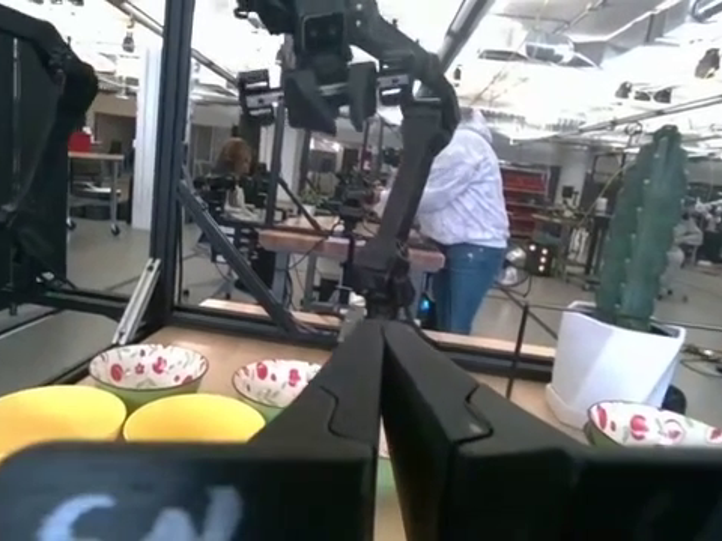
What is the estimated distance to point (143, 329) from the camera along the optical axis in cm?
75.0

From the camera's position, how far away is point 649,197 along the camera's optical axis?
1.810 ft

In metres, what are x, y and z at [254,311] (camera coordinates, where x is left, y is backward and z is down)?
(0.195, -0.877, 0.075)

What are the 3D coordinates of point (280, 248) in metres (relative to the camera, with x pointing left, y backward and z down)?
(0.322, -1.906, -0.087)

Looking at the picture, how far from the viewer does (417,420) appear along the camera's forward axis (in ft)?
0.240

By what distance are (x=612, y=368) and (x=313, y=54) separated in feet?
1.593

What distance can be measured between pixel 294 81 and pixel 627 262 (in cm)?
42.4

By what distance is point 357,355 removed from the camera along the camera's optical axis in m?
0.084

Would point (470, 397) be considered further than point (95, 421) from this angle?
No

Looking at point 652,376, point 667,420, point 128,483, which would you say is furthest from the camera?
point 652,376

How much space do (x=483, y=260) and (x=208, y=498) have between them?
77.83 inches

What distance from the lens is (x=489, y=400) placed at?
6.9cm

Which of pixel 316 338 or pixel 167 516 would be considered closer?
pixel 167 516

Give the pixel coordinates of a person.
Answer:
[465,190]

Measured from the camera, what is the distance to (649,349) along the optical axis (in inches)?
22.15

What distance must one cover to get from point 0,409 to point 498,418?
0.494 metres

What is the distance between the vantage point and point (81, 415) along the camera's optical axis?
44.4cm

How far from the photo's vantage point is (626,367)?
1.881 feet
